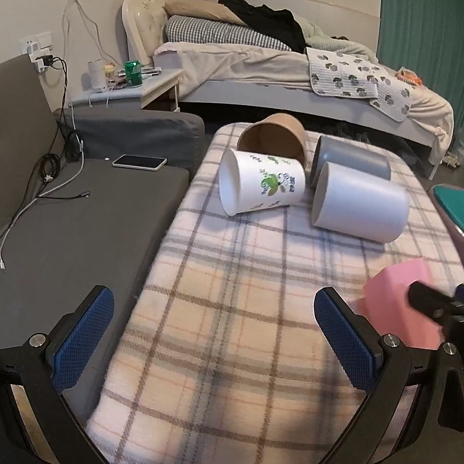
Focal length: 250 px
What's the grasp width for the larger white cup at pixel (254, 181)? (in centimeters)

Roughly 5.8 centimeters.

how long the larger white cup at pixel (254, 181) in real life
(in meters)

Maybe 0.096 meters.

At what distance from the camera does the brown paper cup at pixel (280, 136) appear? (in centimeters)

The camera is 28.2 centimeters from the brown paper cup at pixel (280, 136).

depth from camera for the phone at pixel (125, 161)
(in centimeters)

Roughly 72.5 centimeters.

